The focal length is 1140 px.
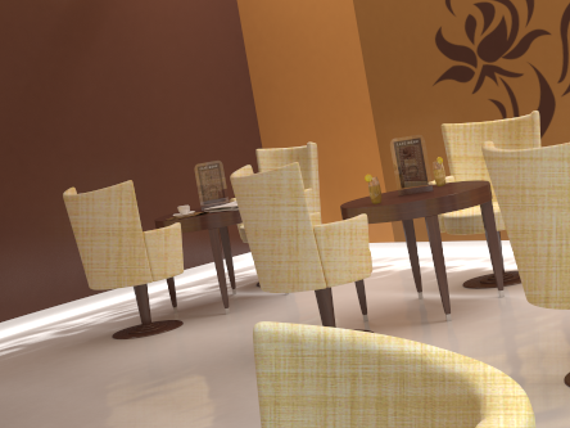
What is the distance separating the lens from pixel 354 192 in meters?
9.39

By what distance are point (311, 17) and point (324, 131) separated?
0.96 metres

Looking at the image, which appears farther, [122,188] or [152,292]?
[152,292]

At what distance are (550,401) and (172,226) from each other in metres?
3.45

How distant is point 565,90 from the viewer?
7551mm

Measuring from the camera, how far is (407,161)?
667 cm

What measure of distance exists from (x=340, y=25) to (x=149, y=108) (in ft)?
5.78

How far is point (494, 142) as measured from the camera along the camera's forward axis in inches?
294

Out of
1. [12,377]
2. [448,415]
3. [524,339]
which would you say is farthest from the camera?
[12,377]

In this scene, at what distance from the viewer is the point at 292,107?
9816 mm

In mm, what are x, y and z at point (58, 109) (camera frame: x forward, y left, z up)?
(8933, 1792, 821)

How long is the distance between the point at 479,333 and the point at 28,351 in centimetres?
322

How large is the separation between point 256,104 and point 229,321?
3227mm

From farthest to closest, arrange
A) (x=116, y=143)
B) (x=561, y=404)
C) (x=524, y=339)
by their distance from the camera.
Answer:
(x=116, y=143) > (x=524, y=339) > (x=561, y=404)

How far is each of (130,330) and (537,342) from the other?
3088 mm

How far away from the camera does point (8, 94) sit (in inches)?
339

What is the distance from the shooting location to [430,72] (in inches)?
333

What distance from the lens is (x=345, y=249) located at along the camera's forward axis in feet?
19.5

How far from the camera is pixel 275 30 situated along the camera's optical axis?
979 centimetres

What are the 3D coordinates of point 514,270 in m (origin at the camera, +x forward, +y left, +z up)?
(7.53, -1.50, -0.36)

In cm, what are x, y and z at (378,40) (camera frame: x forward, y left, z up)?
(883, -73, 135)

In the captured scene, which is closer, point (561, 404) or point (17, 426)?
point (561, 404)
